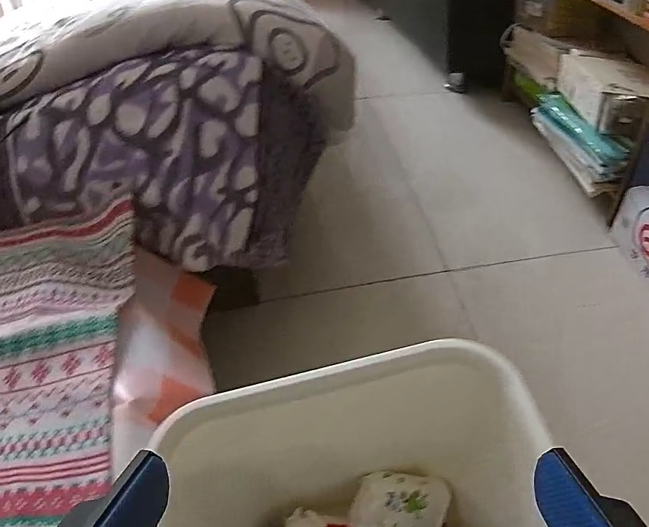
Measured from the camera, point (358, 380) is 10.2 in away.
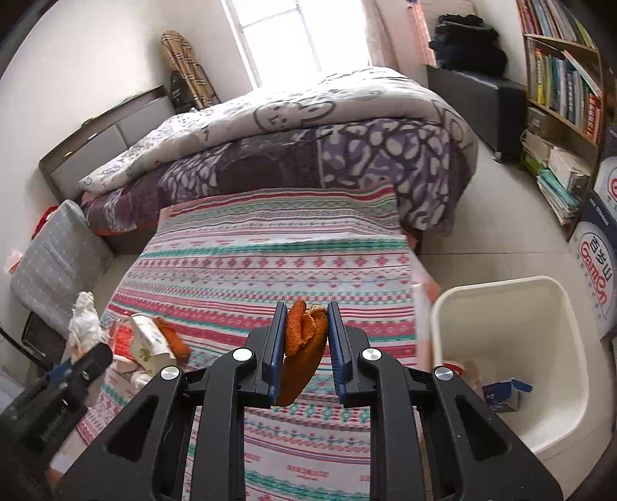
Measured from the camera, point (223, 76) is 80.0 in away.
